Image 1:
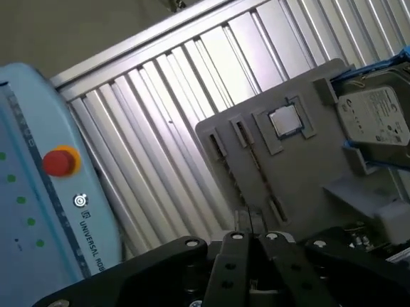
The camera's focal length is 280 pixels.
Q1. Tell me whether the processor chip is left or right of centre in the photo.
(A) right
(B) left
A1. A

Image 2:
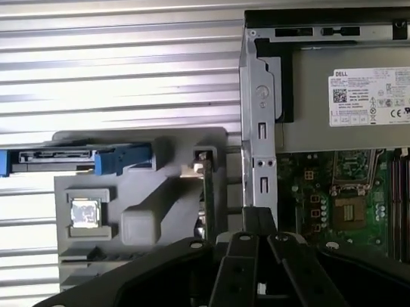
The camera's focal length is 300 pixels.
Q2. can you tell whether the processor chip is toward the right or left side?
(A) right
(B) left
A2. B

